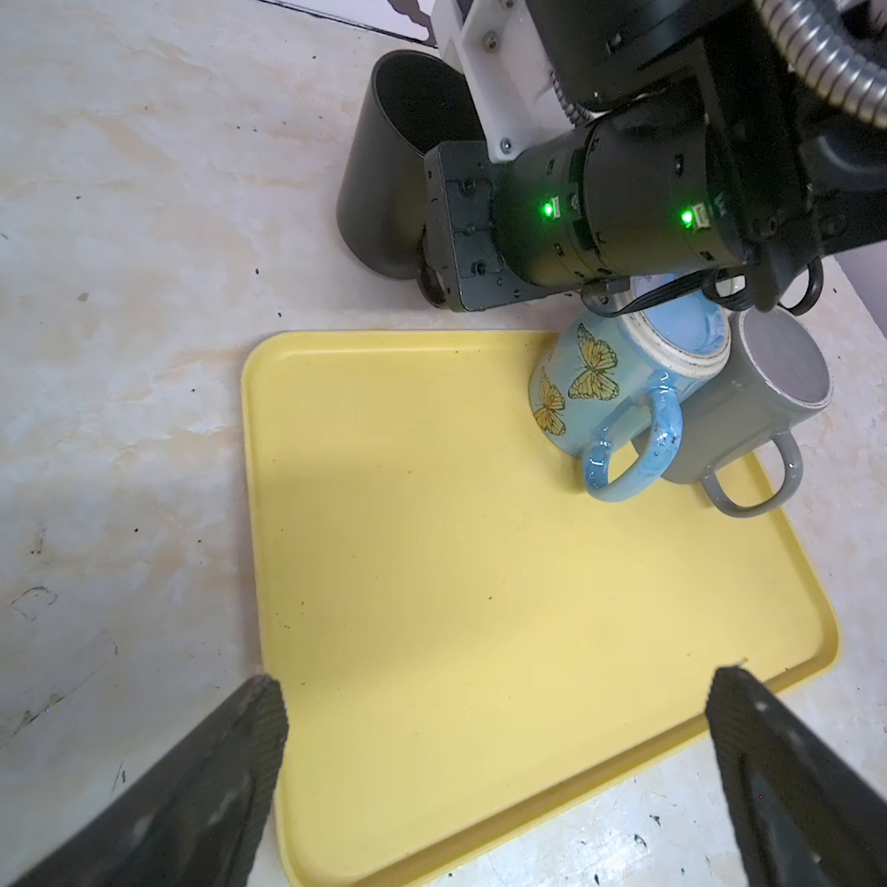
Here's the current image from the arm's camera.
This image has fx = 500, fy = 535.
**Question:** When swapping the blue butterfly mug at column 622, row 367 and the grey mug at column 769, row 389, which object travels toward the left of the frame: the grey mug at column 769, row 389 or the blue butterfly mug at column 622, row 367?
a. the blue butterfly mug
b. the grey mug
**Answer:** b

**Question:** When listing objects in order starting from the image's left edge, does the blue butterfly mug at column 622, row 367 come before or after the gripper?
a. after
b. before
**Answer:** a

**Question:** Which direction of camera yaw, left or right, would take the grey mug at column 769, row 389 farther from the middle of the image?
a. right
b. left
**Answer:** b

